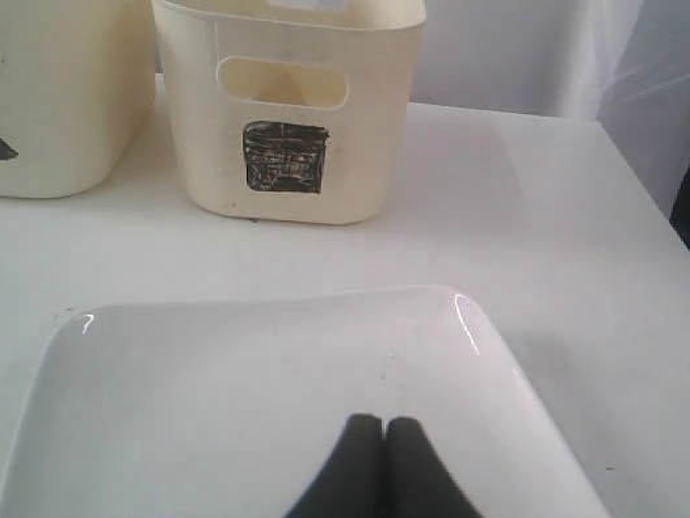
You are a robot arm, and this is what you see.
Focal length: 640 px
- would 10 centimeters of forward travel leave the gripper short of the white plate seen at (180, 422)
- Yes
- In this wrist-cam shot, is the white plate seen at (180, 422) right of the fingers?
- No
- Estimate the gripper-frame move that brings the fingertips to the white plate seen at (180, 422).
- Left by 10.2 centimeters, down by 10.8 centimeters and forward by 18.8 centimeters
